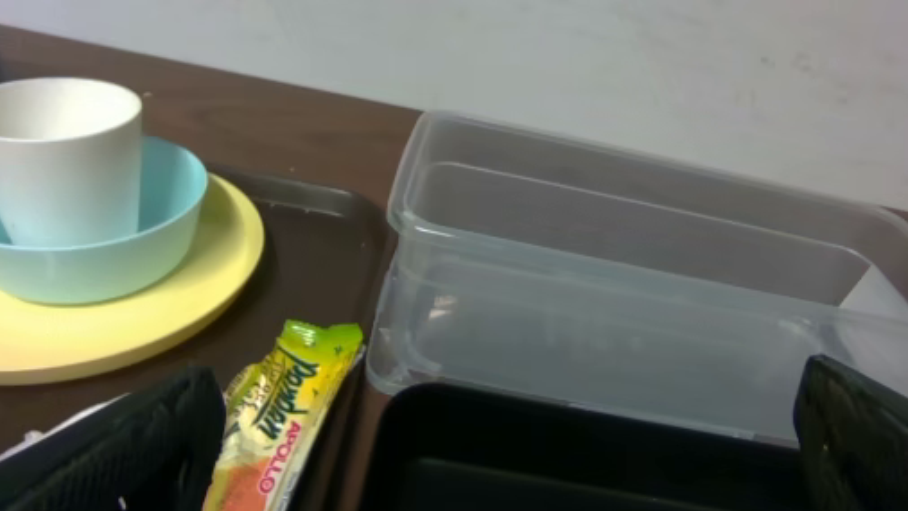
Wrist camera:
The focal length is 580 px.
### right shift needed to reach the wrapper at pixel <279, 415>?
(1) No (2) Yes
1

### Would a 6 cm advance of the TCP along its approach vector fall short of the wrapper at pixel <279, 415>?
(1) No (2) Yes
2

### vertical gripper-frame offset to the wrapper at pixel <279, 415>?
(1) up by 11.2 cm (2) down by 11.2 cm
2

